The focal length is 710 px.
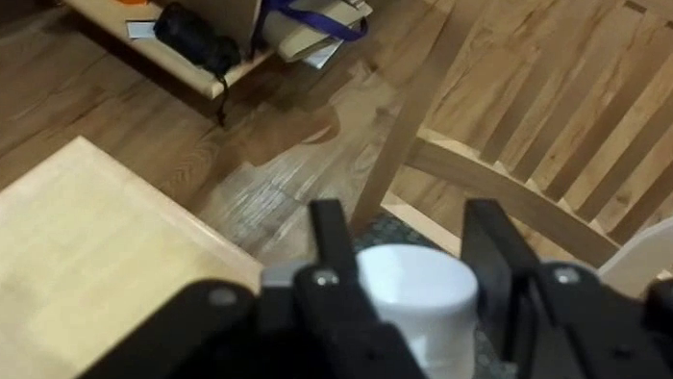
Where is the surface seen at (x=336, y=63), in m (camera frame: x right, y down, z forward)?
(-0.004, -0.311, 1.735)

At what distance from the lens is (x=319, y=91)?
5.416 ft

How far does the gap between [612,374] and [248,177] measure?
1.365m

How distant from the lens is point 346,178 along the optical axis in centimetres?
149.9

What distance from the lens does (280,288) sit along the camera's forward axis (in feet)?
0.419

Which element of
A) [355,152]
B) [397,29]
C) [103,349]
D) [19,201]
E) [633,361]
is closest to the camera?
[633,361]

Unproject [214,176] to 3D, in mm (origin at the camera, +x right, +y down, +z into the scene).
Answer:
(-250, -27, 1425)

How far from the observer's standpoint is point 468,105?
1.734m

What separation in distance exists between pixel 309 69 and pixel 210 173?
0.417 meters

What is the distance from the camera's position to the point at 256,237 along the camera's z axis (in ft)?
4.443

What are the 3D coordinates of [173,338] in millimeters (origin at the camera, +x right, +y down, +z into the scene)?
(-25, 23, 108)

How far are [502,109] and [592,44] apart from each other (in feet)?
3.306

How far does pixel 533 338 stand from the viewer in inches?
5.44

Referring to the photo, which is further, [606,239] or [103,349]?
[606,239]

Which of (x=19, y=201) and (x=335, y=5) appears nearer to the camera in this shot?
(x=19, y=201)

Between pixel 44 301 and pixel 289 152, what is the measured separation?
3.616ft

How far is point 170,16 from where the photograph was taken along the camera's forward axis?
57.62 inches

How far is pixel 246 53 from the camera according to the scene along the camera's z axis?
149.4 centimetres

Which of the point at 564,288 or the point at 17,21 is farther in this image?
the point at 17,21

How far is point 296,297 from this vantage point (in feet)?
0.402

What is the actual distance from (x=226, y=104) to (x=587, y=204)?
3.014ft

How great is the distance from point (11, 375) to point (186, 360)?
34.4 centimetres

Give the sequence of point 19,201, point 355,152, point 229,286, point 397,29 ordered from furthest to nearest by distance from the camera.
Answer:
point 397,29 > point 355,152 > point 19,201 > point 229,286
